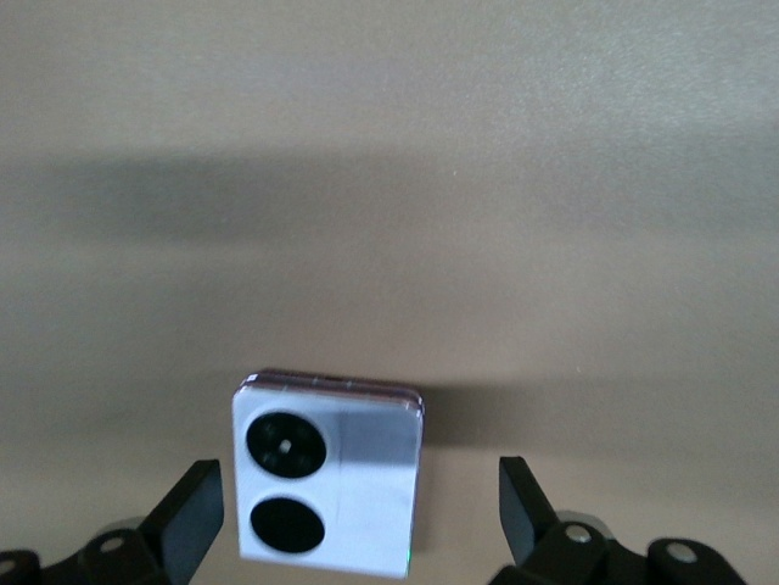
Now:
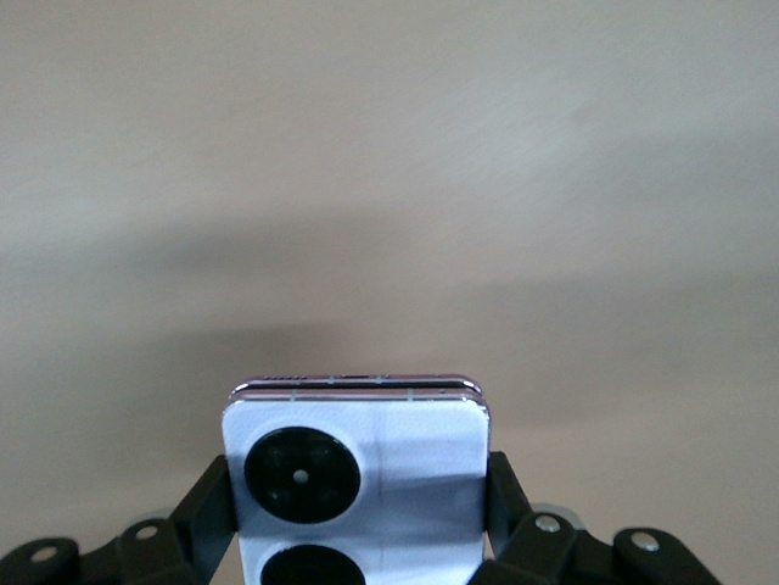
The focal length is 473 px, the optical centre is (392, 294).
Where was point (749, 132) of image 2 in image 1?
out of view
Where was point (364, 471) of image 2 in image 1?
moved
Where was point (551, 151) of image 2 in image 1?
out of view
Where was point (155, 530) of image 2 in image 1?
on the gripper
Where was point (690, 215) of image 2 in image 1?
out of view
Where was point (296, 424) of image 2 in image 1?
moved
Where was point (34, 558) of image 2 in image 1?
on the gripper
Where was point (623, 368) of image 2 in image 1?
out of view
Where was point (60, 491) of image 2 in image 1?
[361, 312]
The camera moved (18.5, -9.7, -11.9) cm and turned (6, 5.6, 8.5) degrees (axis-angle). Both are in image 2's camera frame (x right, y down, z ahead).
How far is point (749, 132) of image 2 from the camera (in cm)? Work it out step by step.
Match in image 1: out of view, so can't triangulate
Depth by eye ≈ 26.6 cm
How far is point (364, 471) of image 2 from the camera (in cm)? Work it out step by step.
Match in image 1: it moved, so can't triangulate
Depth by eye ≈ 13.5 cm
